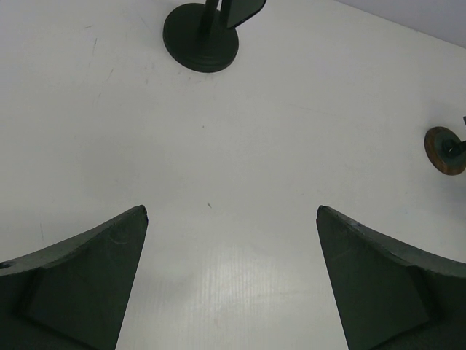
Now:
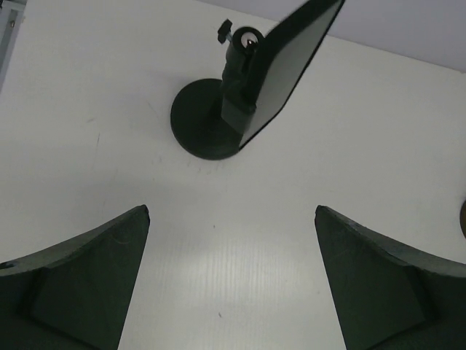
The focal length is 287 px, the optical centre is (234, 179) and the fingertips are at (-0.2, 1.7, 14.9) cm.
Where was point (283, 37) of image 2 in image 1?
out of view
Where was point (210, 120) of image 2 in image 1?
[200, 34]
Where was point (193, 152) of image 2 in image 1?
[183, 62]
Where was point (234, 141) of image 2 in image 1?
[222, 52]
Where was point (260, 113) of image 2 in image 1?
out of view
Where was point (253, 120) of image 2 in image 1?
out of view
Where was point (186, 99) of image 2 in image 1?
[177, 16]
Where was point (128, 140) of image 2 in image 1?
[123, 47]
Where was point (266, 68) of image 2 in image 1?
out of view
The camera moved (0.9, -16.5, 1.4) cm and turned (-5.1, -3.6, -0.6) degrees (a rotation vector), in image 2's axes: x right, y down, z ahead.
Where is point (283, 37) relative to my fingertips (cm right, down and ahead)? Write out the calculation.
In image 1: out of view, so can't triangulate
Depth by eye ≈ 15.3 cm
Right of the camera = (x - centre x) × depth / focal length = (283 - 234) × 15.3 / 287 = 2.6 cm
Down from the camera = (y - centre y) × depth / focal length = (37 - 179) × 15.3 / 287 = -7.6 cm
Offset = (right, down, depth) - fingertips = (2.6, -7.6, 15.3) - (-0.2, 1.7, 14.9) = (2.8, -9.3, 0.4) cm
Between the fingers? no
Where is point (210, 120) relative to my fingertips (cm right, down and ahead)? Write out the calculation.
In image 1: (200, 34)
Lens distortion: small
With the camera's turn undone = (200, 34) rotated by (5.1, 3.6, 0.6) degrees = (219, 1)
Parallax in y = 1 - 120 = -119 px
Pixels from centre = 1 - 179 = -178 px
Depth = (focal length × move down - pixels from centre × move ahead) / parallax = (287 × (-16.5) - (-178) × 1.4) / (-119) = (-4735.5 - (-249.2)) / (-119) = -4486.3 / (-119) = 37.7 cm
Right of the camera = (x - centre x) × depth / focal length = (210 - 234) × 37.7 / 287 = -3.2 cm
Down from the camera = (y - centre y) × depth / focal length = (120 - 179) × 37.7 / 287 = -7.8 cm
Offset = (right, down, depth) - fingertips = (-3.2, -7.8, 37.7) - (-0.2, 1.7, 14.9) = (-3.0, -9.5, 22.8) cm
Between the fingers? no
